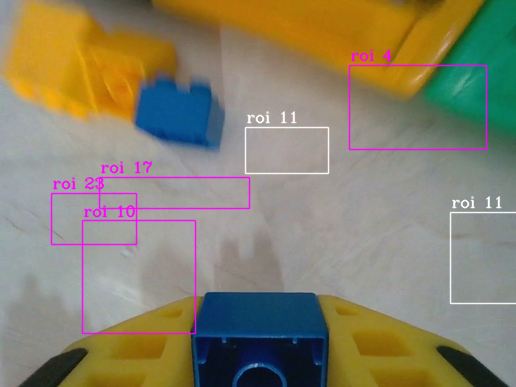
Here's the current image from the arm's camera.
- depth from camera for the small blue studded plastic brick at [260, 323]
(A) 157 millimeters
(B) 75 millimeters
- (B) 75 millimeters
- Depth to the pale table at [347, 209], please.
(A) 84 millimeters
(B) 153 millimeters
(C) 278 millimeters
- (B) 153 millimeters
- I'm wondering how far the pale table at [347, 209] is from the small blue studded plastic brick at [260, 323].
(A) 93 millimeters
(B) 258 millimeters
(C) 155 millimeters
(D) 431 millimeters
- (A) 93 millimeters
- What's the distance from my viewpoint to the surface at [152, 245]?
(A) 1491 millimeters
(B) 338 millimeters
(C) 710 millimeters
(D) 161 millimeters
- (D) 161 millimeters
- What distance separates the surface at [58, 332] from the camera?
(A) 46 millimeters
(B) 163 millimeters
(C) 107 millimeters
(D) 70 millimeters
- (B) 163 millimeters
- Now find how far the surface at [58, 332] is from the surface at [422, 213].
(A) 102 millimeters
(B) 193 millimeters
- (B) 193 millimeters
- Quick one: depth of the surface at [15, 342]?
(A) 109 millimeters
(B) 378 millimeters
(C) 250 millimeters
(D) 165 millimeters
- (D) 165 millimeters
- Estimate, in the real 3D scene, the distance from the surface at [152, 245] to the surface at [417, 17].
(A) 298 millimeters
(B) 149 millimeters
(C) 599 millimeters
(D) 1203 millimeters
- (B) 149 millimeters
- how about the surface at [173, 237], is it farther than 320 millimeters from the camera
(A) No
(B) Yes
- (A) No
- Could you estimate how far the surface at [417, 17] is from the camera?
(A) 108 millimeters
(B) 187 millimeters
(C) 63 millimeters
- (A) 108 millimeters
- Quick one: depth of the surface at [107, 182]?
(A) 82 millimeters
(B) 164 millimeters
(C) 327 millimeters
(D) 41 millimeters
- (B) 164 millimeters
